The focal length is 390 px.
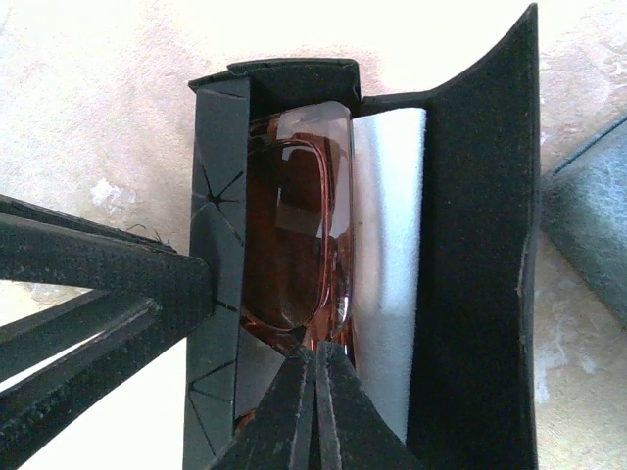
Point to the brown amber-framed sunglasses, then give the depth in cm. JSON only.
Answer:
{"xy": [294, 235], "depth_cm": 10.2}

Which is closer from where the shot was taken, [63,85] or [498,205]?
[498,205]

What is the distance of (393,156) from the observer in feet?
0.339

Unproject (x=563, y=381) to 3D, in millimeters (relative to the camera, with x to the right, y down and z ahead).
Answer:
(77, 46, 117)

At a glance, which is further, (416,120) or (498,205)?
(416,120)

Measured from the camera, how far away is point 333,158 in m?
0.101

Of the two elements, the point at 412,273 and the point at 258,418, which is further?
the point at 412,273

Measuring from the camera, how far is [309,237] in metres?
0.101

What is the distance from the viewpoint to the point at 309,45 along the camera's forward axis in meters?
0.133

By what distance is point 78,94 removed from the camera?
144mm

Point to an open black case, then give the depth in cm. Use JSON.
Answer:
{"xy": [480, 245], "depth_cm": 8.4}

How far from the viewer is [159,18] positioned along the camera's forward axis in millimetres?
142

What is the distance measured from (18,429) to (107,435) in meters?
0.077

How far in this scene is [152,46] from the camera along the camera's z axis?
0.464ft

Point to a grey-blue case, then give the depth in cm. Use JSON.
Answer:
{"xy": [589, 225], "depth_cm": 9.2}

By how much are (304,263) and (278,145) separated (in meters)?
0.033

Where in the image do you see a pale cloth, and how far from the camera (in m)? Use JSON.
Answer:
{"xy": [386, 245], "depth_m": 0.101}

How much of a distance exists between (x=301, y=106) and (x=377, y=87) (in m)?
0.033

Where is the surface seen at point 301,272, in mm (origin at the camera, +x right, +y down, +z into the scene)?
(-3, 10, 101)

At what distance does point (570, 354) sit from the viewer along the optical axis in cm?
11.7

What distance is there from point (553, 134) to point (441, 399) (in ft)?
0.293
